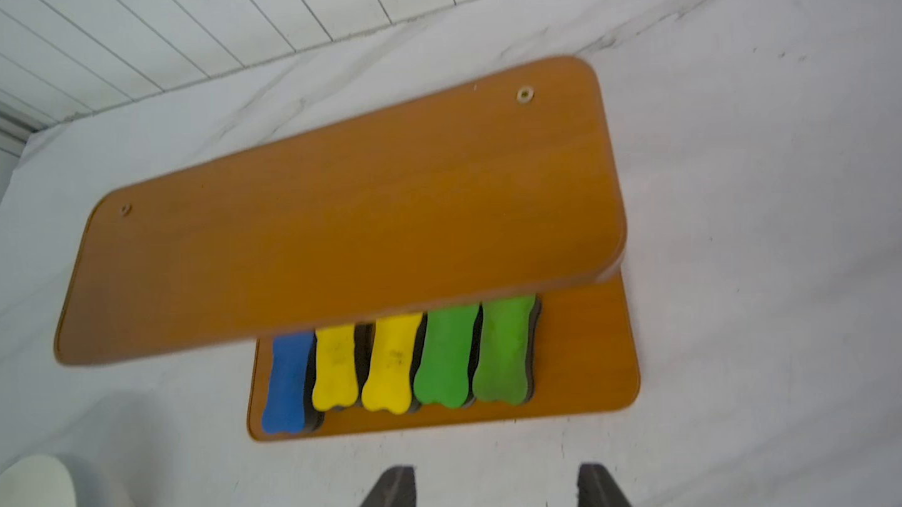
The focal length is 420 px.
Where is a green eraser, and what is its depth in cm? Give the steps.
Pixel: (504, 382)
Edges: (479, 346), (533, 351)
Size in pixels = sqrt((533 - 479)**2 + (351 - 346)**2) = 54 px
Physical size ~ 3.5 cm
Distance = focal length * physical size / size in pixels = 420 * 3.5 / 54 = 27.2 cm
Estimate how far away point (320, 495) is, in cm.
30.3
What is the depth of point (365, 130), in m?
0.21
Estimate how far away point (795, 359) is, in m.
0.25
